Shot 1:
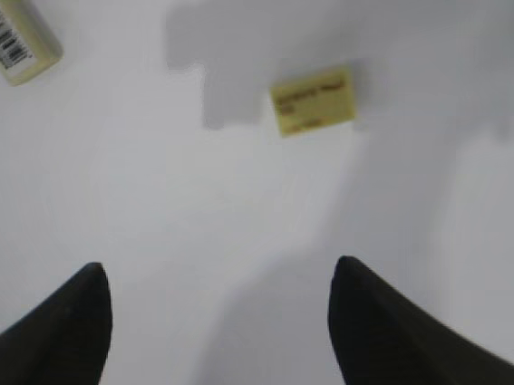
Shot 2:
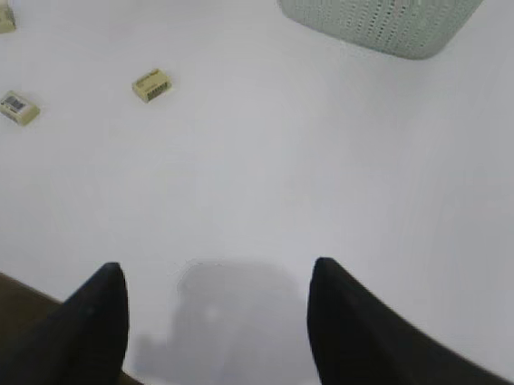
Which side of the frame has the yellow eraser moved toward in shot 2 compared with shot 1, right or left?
Left
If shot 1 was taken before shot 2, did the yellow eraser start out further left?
No
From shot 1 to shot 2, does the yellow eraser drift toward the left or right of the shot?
Left
